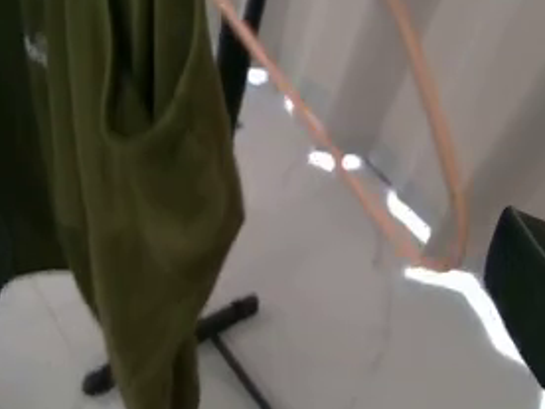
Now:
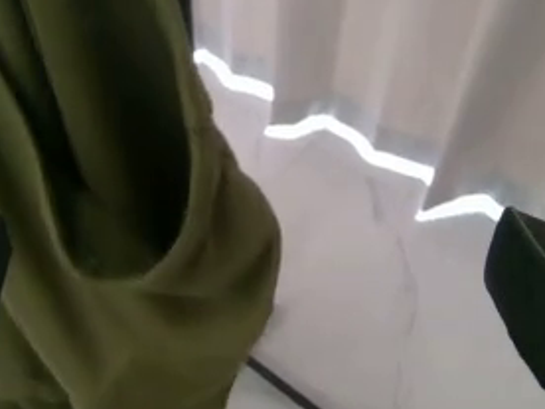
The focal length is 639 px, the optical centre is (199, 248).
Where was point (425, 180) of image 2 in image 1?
[423, 240]
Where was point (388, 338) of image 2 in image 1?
[351, 369]
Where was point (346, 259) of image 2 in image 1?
[336, 290]
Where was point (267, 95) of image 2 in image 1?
[319, 124]
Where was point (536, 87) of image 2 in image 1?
out of view
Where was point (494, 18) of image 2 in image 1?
[525, 111]
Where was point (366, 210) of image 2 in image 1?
[367, 254]
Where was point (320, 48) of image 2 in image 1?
[369, 99]
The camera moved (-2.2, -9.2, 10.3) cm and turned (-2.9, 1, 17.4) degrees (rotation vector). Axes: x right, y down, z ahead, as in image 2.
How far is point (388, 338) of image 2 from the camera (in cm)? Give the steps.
Same point in image 1: (351, 369)
Lens distortion: small
Corrected for the turn = (351, 369) rotated by (2.9, -1, -17.4) degrees = (363, 287)
Disparity in y = 287 - 338 = -51 px
Pixels from centre = 287 - 248 = 39 px
Depth = (focal length * move down - pixels from centre * move ahead) / disparity = (639 * (-9.2) - 39 * 10.3) / (-51) = (-5878.8 - 401.7) / (-51) = -6280.5 / (-51) = 123.1 cm
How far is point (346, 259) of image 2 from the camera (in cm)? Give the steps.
Same point in image 1: (336, 290)
Lens distortion: small
Corrected for the turn = (336, 290) rotated by (2.9, -1, -17.4) degrees = (326, 217)
Disparity in y = 217 - 259 = -42 px
Pixels from centre = 217 - 248 = -31 px
Depth = (focal length * move down - pixels from centre * move ahead) / disparity = (639 * (-9.2) - (-31) * 10.3) / (-42) = (-5878.8 - (-319.3)) / (-42) = -5559.5 / (-42) = 132.4 cm
